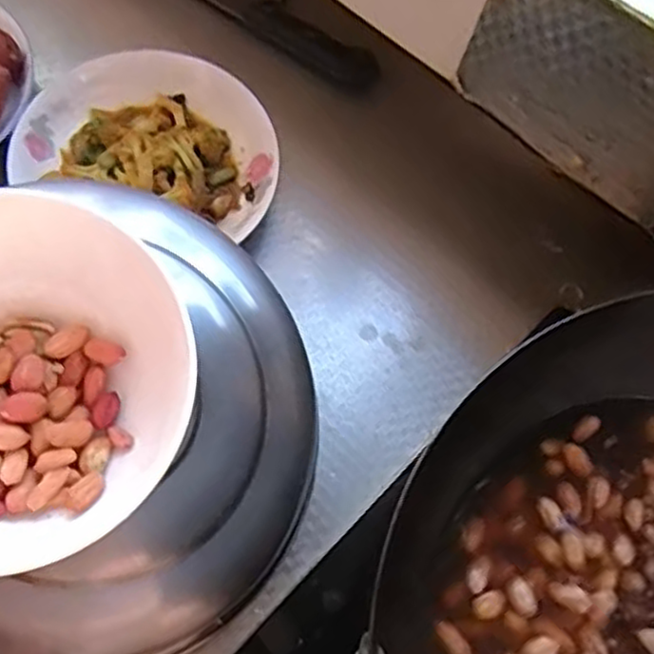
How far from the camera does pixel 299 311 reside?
521 millimetres

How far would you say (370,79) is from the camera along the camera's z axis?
1.980 feet

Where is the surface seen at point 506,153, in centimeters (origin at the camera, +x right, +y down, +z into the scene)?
(14.0, -13.7, 60.1)

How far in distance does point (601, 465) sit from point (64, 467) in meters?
0.26

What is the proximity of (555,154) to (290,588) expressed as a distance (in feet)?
1.06

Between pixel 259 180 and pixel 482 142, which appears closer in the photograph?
pixel 259 180

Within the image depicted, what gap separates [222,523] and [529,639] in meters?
0.16

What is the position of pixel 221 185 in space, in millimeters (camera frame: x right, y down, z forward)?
(-79, -105, 541)

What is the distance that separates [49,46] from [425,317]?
405 mm

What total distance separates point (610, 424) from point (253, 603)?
23.3cm

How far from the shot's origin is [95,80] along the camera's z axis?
1.835ft

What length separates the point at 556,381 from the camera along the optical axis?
0.36 meters

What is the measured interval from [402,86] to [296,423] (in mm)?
310

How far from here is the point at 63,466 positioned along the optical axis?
26.1 centimetres

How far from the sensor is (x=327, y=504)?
475 mm

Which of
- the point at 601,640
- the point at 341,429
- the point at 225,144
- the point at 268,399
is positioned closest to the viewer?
the point at 601,640

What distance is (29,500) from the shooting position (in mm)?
253

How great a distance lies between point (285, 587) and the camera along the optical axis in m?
0.45

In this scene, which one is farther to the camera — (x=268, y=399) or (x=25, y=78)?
(x=25, y=78)

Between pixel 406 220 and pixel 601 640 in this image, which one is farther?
pixel 406 220

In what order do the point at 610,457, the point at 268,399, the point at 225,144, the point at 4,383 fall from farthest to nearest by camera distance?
the point at 225,144 > the point at 268,399 > the point at 610,457 > the point at 4,383

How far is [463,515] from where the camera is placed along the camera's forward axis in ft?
1.18

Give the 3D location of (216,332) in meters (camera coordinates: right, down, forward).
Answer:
(-0.064, 0.003, 0.413)
